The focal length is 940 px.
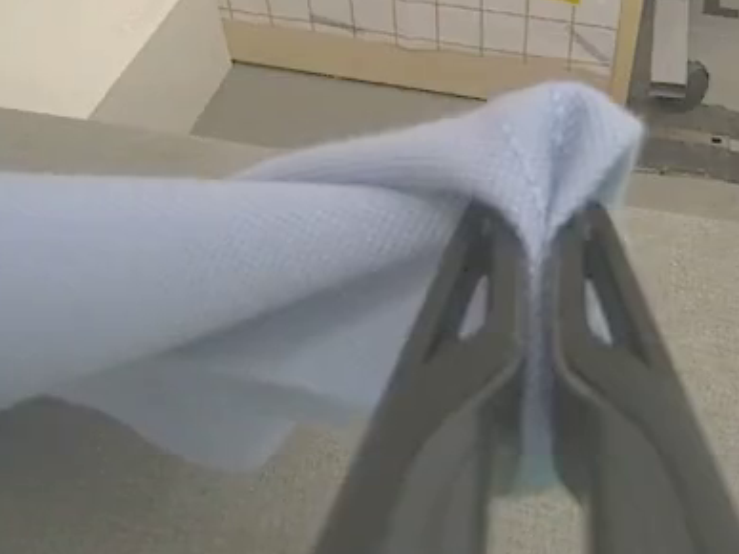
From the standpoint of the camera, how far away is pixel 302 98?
1.101 metres

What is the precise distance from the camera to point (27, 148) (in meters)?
0.545

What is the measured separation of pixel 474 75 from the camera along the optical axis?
103.6 centimetres

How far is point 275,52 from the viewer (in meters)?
1.106

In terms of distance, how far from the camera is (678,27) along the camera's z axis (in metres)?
1.012

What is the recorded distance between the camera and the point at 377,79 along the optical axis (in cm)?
108.8

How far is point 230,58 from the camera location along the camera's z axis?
1.134 metres
